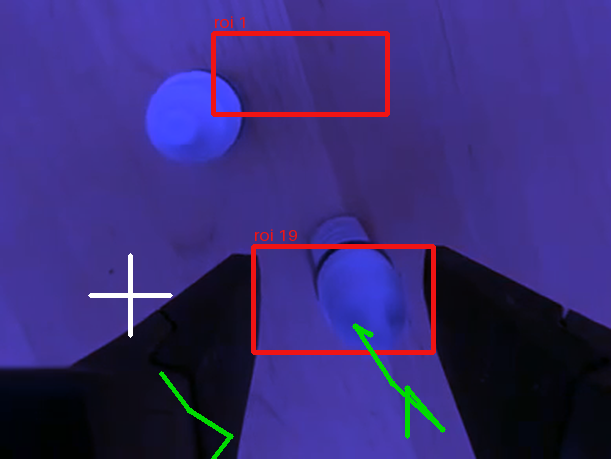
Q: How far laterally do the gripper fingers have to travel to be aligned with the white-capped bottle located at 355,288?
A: right: 0.1 cm
